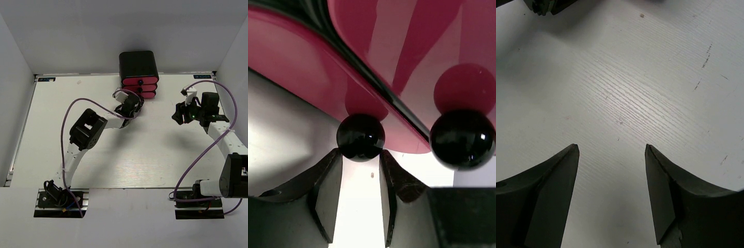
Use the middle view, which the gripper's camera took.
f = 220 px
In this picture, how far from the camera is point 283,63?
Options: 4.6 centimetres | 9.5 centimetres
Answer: 9.5 centimetres
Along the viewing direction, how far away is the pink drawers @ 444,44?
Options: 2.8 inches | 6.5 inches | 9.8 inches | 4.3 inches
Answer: 2.8 inches
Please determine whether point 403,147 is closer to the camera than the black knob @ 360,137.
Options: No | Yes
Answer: No
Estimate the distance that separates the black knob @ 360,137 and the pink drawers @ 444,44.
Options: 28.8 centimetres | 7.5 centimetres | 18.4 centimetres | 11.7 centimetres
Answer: 7.5 centimetres
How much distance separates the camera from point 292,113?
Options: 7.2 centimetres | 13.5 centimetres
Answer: 13.5 centimetres
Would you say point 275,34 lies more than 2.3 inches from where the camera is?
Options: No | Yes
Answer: Yes
